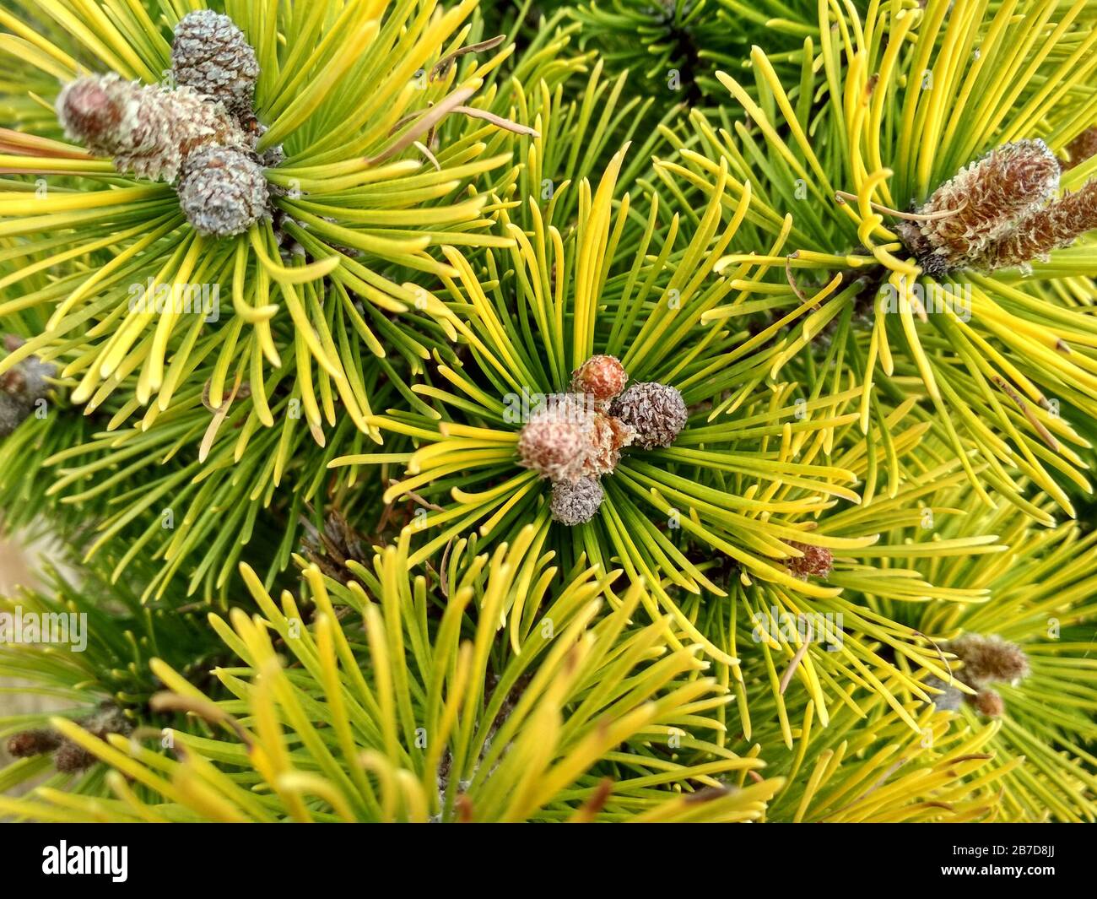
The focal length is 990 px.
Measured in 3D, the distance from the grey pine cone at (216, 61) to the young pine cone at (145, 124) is 0.7in.
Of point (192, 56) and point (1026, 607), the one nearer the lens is point (192, 56).
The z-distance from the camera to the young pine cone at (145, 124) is 4.6in.
